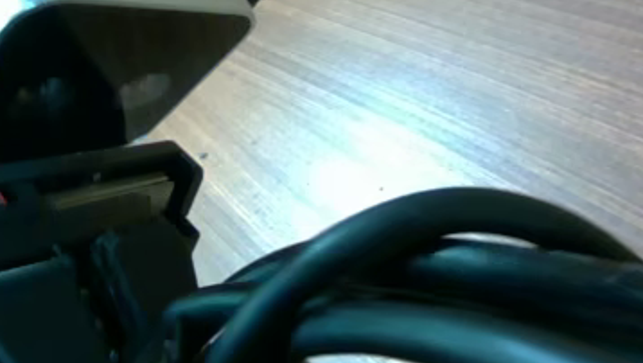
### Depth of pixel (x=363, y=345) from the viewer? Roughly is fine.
The camera is 7 cm from pixel (x=363, y=345).

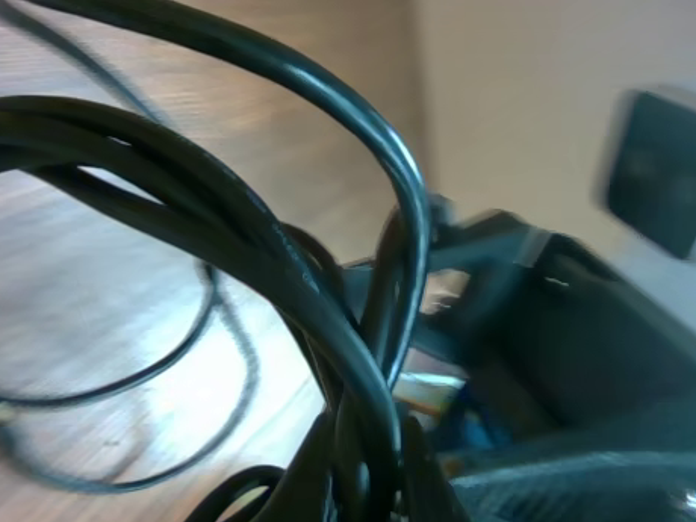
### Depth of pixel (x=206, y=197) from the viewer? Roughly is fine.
The camera is 8 cm from pixel (x=206, y=197).

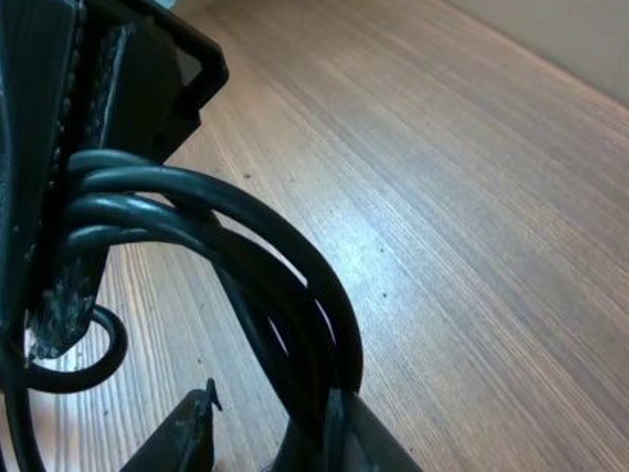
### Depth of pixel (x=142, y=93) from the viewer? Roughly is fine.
The camera is 12 cm from pixel (x=142, y=93).

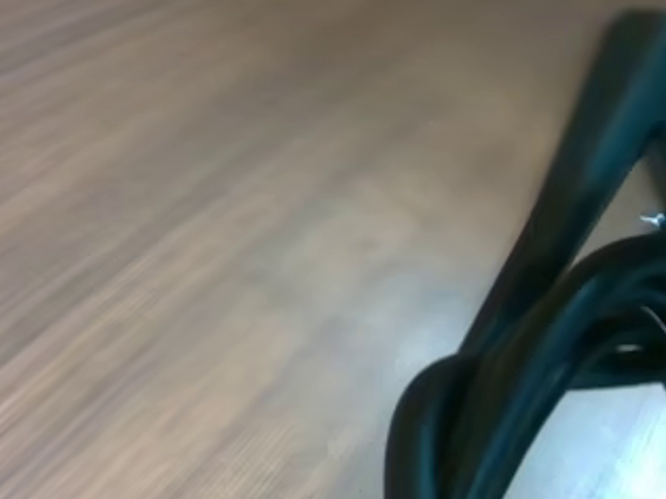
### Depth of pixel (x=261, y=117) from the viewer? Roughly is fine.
The camera is 44 cm from pixel (x=261, y=117).

